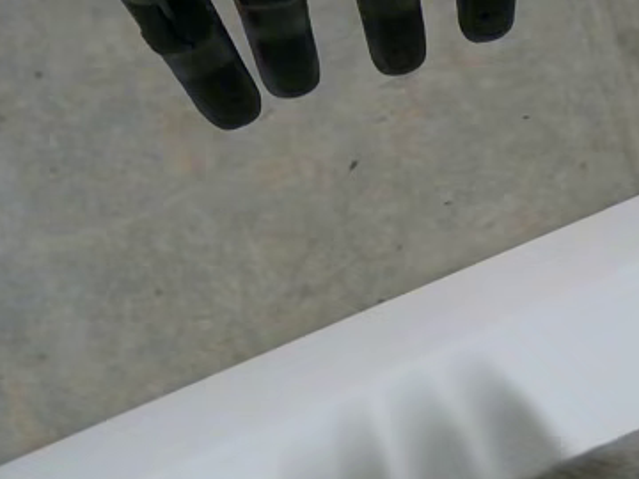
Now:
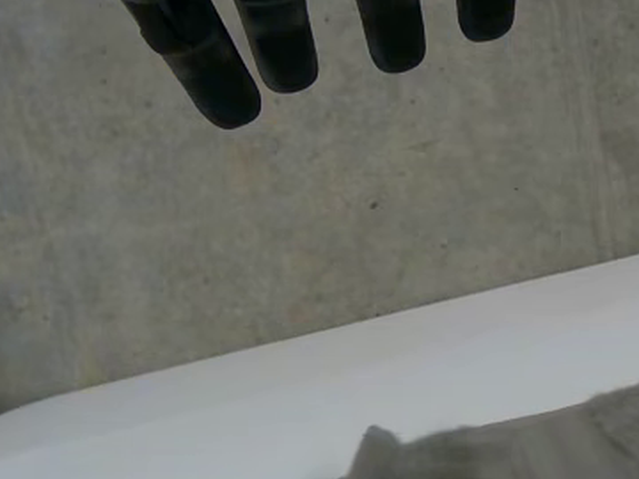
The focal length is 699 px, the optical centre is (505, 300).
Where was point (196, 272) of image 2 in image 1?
[143, 283]
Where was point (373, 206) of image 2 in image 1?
[353, 165]
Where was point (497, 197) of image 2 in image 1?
[504, 132]
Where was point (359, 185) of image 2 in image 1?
[331, 141]
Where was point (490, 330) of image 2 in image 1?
[538, 292]
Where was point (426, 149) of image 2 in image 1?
[407, 84]
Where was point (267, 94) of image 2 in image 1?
hidden
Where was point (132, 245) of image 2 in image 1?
[53, 262]
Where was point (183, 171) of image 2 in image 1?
[102, 156]
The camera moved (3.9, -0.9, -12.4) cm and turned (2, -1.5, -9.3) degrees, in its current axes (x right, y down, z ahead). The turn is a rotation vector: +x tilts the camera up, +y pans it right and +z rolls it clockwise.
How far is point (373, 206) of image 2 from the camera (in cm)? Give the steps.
Match in image 1: (353, 165)
Lens distortion: small
Corrected for the turn = (353, 165) rotated by (-2, 1.5, 9.3) degrees = (394, 170)
Parallax in y = 170 - 206 = -36 px
Pixels from centre = 170 - 300 = -130 px
Depth = (focal length * move down - pixels from centre * move ahead) / parallax = (699 * (-0.9) - (-130) * (-12.4)) / (-36) = (-629.1 - 1612) / (-36) = -2241.1 / (-36) = 62.3 cm
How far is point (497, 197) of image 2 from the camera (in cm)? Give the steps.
Match in image 1: (504, 132)
Lens distortion: small
Corrected for the turn = (504, 132) rotated by (-2, 1.5, 9.3) degrees = (547, 161)
Parallax in x = 547 - 497 = 50 px
Pixels from centre = 547 - 505 = 42 px
Depth = (focal length * move right - pixels from centre * move ahead) / parallax = (699 * 3.9 - 42 * (-12.4)) / 50 = (2726.1 - (-520.8)) / 50 = 3246.9 / 50 = 64.9 cm
